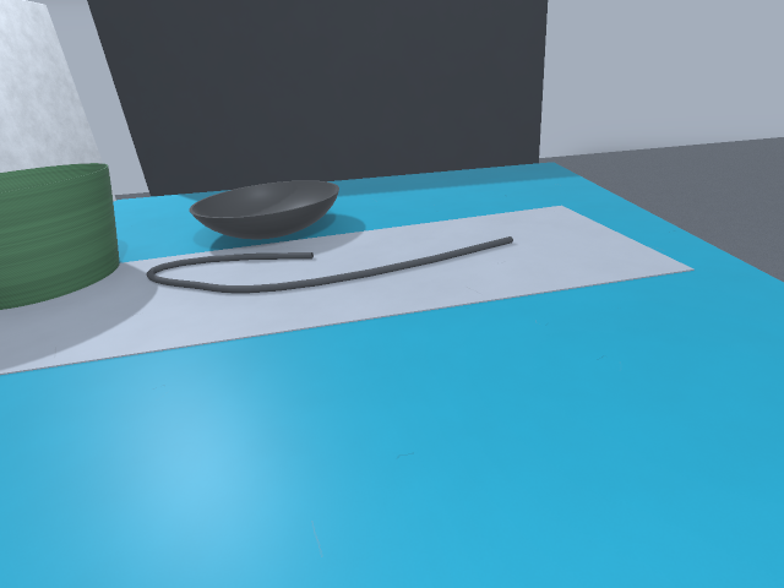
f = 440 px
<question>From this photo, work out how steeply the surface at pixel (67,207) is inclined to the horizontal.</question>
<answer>78 deg</answer>
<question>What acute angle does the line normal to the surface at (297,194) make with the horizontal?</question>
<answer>40 deg</answer>
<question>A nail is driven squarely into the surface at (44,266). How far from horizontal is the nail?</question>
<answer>13 deg</answer>
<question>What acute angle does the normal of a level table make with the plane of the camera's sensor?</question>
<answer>26 deg</answer>
